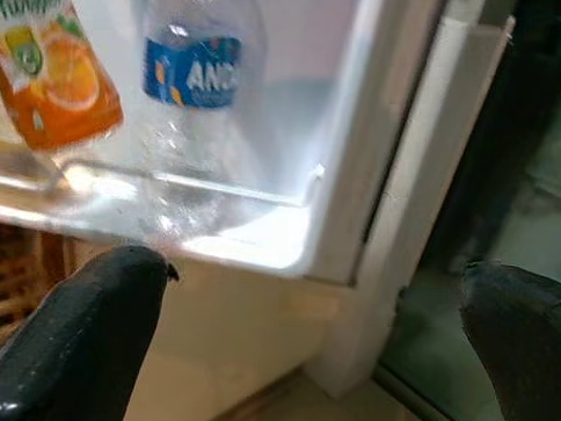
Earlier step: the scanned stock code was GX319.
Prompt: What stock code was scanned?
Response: The scanned stock code was GX319.

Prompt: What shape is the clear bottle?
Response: Roughly cylindrical

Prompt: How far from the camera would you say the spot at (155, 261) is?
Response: 95 mm

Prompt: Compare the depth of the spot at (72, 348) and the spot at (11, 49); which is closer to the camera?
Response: The spot at (72, 348)

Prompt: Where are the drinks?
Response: They are on a white shelf that looks like part of an open fridge door.

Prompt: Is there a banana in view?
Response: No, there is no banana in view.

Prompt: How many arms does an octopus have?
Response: An octopus has eight arms.

